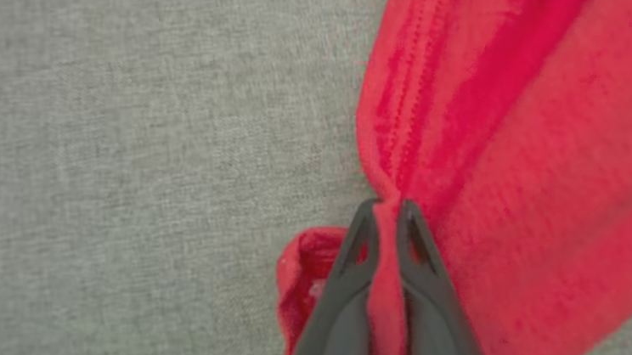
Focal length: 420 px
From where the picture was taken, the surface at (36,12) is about 14 centimetres away.
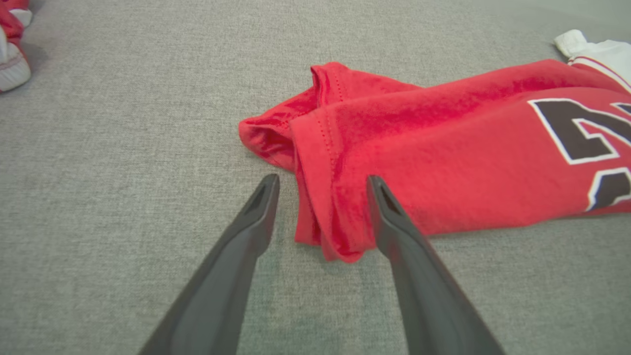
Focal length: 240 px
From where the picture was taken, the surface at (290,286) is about 12 centimetres away.
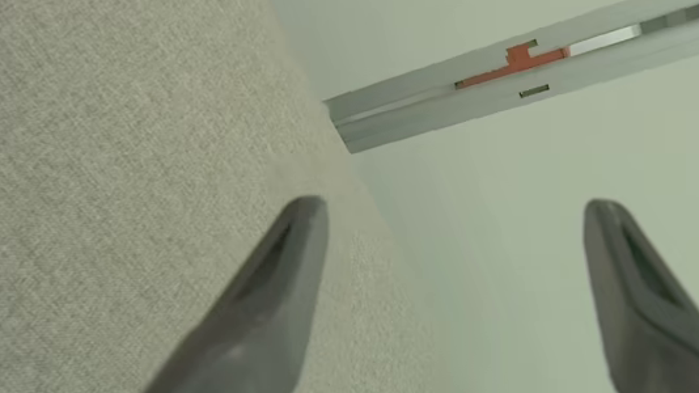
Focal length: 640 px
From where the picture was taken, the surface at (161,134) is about 27 centimetres away.
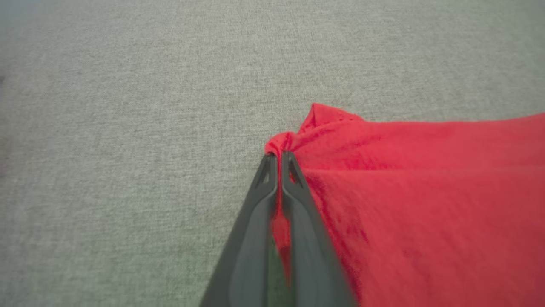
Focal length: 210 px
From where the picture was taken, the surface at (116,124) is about 11 centimetres away.
